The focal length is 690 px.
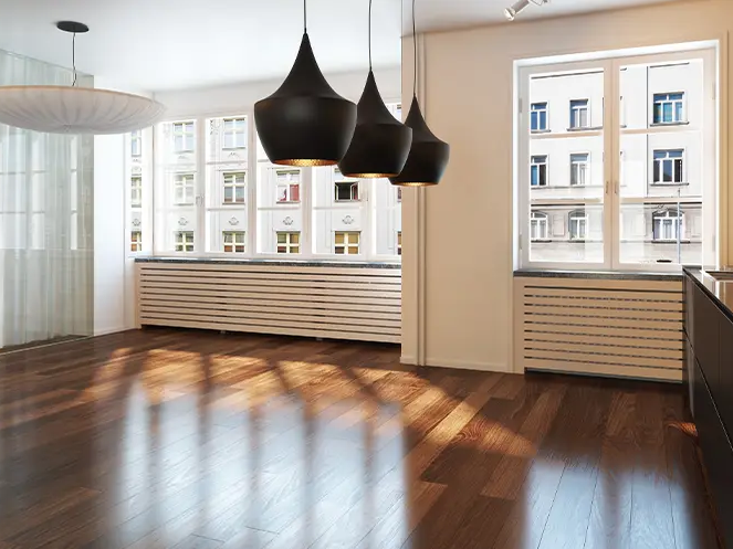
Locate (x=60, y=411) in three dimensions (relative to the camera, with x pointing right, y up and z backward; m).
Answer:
(-1.77, -0.79, -3.95)

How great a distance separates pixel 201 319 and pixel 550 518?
18.0 ft

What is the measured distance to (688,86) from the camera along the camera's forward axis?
499 cm

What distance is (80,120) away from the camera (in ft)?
15.1

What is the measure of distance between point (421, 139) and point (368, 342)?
12.9 feet

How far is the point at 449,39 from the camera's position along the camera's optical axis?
17.7 ft

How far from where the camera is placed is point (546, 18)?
512 cm

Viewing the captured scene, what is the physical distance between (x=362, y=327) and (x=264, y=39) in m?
2.76

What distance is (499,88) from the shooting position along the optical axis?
5283 millimetres

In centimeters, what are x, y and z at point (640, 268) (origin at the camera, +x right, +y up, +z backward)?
(201, 4, -516)

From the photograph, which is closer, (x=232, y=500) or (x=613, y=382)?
(x=232, y=500)

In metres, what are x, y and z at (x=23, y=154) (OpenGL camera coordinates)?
(-3.01, 1.06, -5.98)

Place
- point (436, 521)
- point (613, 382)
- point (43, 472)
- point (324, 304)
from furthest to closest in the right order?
point (324, 304)
point (613, 382)
point (43, 472)
point (436, 521)

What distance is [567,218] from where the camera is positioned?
5.36 meters

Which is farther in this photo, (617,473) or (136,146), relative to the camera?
(136,146)

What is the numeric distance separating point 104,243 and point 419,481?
5423 mm

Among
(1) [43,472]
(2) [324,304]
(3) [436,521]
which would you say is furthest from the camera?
(2) [324,304]

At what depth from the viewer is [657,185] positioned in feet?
16.7

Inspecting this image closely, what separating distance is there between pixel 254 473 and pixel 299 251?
4480 mm

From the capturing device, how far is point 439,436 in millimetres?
3527

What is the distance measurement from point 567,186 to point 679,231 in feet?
2.78

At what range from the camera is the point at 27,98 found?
422cm

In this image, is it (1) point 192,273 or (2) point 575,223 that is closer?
(2) point 575,223
